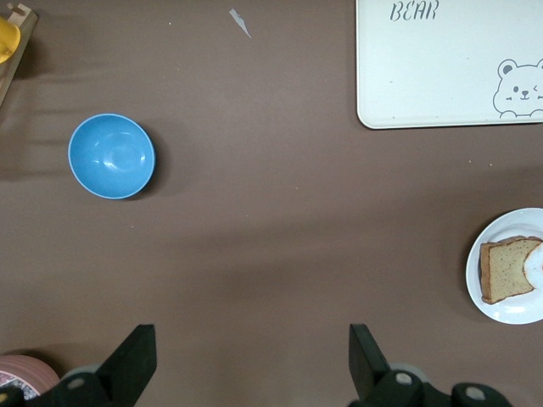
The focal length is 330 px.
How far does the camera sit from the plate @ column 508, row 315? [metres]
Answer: 0.62 m
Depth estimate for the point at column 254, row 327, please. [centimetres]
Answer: 63 cm
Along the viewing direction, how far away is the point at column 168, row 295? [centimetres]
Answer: 61 cm
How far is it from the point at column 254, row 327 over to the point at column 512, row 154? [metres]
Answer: 0.58 m
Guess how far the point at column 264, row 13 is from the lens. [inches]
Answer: 21 in
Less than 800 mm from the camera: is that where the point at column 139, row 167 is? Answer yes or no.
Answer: yes
